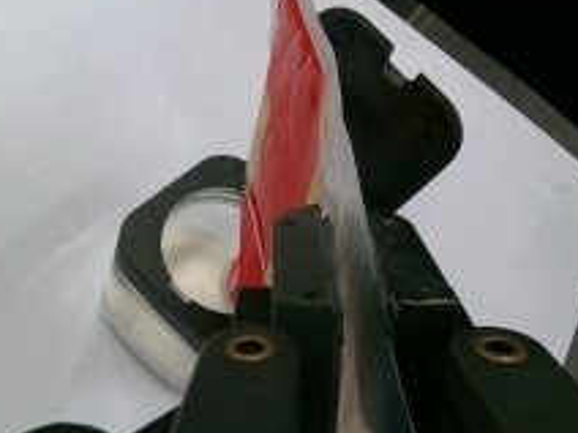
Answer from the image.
depth from camera for point 505,230
Report lengths in cm.
41.0 cm.
Please report the distance between the lens and point 440,295. Report lengths in cm.
8.3 cm.
How far does the camera sit from point 61,140 in cm?
32.3 cm.
Work out how far point 91,137 is from the camera's viewpoint. Report lengths in cm.
33.0 cm.
